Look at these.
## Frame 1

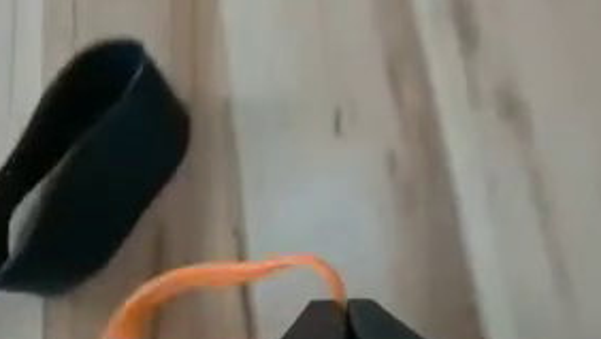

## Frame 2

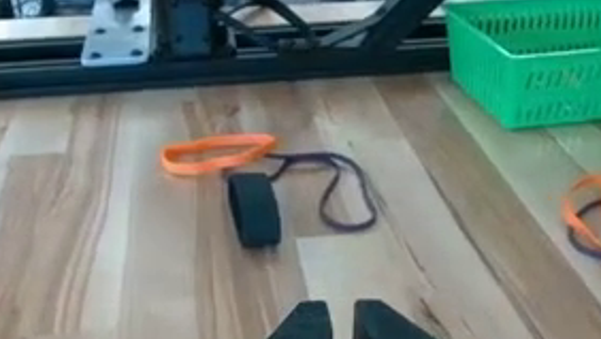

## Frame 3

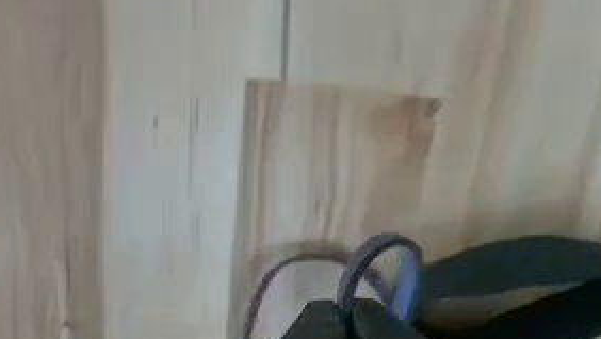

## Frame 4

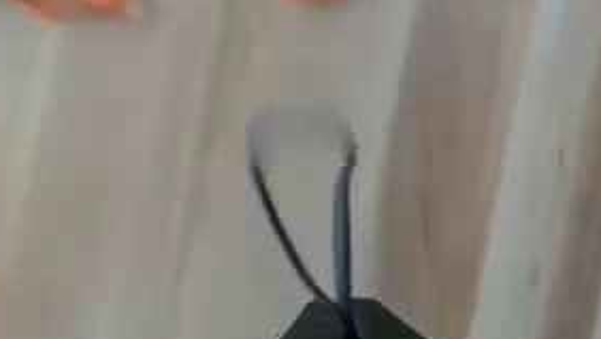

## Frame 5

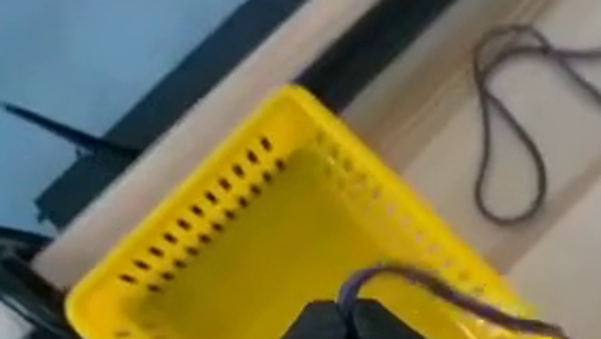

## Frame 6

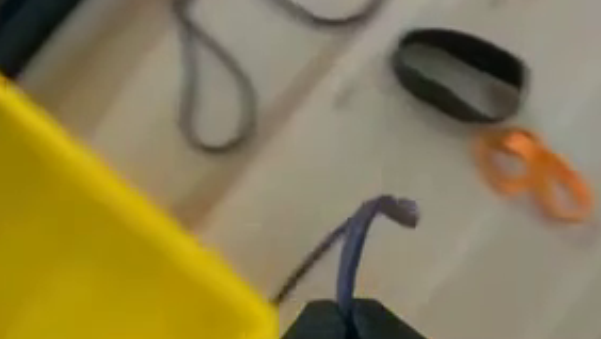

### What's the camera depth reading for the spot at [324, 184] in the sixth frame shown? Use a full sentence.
The camera's distance to the spot at [324, 184] in the sixth frame shown comes out to 10.8 inches.

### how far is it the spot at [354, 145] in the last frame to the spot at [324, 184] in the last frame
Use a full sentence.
Measured point to point, the spot at [354, 145] in the last frame and the spot at [324, 184] in the last frame are 0.8 inches apart.

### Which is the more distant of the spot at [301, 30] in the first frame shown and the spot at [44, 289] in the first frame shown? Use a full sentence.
Of the spot at [301, 30] in the first frame shown and the spot at [44, 289] in the first frame shown, the camera is farther from the spot at [301, 30] in the first frame shown.

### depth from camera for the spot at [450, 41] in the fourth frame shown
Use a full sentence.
The spot at [450, 41] in the fourth frame shown appears at a camera distance of 10.3 inches.

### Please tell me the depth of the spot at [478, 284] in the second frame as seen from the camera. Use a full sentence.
The spot at [478, 284] in the second frame has a depth from the camera of 12.9 inches.

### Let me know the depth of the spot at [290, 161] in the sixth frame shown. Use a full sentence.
The spot at [290, 161] in the sixth frame shown appears at a camera distance of 10.9 inches.

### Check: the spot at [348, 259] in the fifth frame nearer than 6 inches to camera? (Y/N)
N

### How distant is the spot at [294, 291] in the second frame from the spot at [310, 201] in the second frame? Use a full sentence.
The vector from the spot at [310, 201] in the second frame to the spot at [294, 291] in the second frame has a length of 3.1 inches.

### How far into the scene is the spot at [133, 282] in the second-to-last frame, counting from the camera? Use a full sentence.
In camera coordinates, the spot at [133, 282] in the second-to-last frame has a depth of 10.2 inches.

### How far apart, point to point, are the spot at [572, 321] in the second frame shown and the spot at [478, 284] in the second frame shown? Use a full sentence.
Between the spot at [572, 321] in the second frame shown and the spot at [478, 284] in the second frame shown, the distance is 1.7 inches.

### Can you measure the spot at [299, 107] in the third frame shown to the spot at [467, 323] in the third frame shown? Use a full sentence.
The spot at [299, 107] in the third frame shown and the spot at [467, 323] in the third frame shown are 2.4 inches apart.

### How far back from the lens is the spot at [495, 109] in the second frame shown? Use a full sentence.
Measured from the camera, the spot at [495, 109] in the second frame shown is 18.6 inches away.

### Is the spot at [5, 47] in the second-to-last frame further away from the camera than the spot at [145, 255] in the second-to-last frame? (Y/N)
Y

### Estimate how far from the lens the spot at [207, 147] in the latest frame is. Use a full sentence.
Seen from the camera, the spot at [207, 147] in the latest frame lies at a depth of 10.9 inches.

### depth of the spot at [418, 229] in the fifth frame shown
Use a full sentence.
Looking through the camera, the spot at [418, 229] in the fifth frame shown is about 9.4 inches away.

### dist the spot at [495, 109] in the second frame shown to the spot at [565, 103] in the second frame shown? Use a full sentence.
The Euclidean distance from the spot at [495, 109] in the second frame shown to the spot at [565, 103] in the second frame shown measures 1.7 inches.

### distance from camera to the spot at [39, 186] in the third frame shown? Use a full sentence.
Along the camera's viewing axis, the spot at [39, 186] in the third frame shown is 6.5 inches out.

